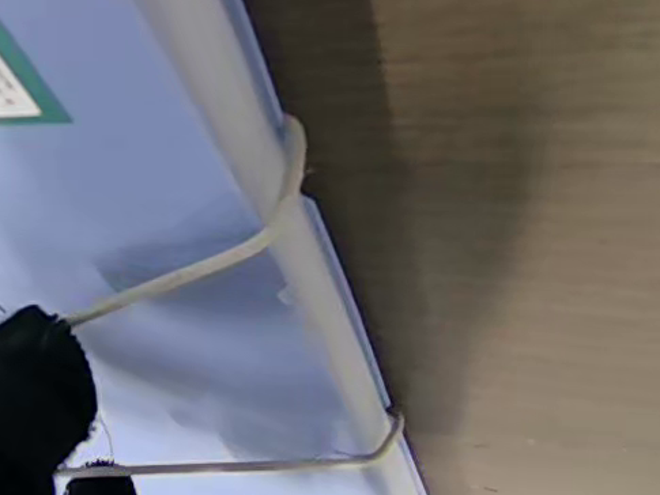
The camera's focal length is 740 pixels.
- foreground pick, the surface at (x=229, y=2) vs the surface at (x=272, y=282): the surface at (x=229, y=2)
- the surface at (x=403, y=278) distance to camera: 147 millimeters
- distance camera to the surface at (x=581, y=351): 155 millimeters
